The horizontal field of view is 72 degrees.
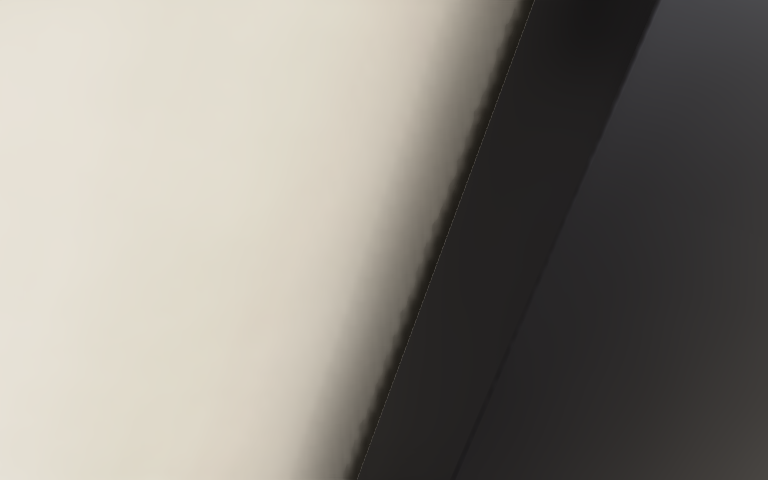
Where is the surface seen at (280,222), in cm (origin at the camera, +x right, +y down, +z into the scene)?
(-5.6, -0.9, 28.8)

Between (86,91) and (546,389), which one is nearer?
(86,91)

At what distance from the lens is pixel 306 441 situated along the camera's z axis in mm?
353

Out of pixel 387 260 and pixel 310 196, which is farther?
pixel 387 260

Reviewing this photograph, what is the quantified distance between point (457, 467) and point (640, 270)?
0.133 m

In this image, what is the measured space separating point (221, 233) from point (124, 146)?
62 millimetres

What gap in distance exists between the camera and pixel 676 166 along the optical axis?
24.3 cm

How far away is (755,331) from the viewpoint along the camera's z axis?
32.3cm

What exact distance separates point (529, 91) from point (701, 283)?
0.139 m

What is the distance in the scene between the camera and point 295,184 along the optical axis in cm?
28.3

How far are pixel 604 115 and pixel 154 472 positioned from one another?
0.312m

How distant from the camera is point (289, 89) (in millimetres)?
263

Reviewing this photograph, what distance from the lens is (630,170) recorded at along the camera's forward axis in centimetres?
23.3

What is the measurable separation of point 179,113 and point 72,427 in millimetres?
180

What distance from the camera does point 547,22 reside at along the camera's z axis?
0.260m

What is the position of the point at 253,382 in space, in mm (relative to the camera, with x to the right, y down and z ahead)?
(-78, 86, 320)

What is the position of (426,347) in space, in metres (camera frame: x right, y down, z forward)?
(0.024, 0.062, 0.307)

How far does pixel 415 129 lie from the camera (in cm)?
29.8

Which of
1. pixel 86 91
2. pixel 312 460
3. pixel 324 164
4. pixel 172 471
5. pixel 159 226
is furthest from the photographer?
pixel 312 460

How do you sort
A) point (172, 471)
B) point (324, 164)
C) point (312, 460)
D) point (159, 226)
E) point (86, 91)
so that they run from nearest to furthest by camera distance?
1. point (86, 91)
2. point (159, 226)
3. point (324, 164)
4. point (172, 471)
5. point (312, 460)

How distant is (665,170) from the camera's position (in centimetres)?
24.2

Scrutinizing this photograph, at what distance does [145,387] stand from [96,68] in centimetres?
16.9

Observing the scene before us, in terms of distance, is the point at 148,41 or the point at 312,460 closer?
the point at 148,41
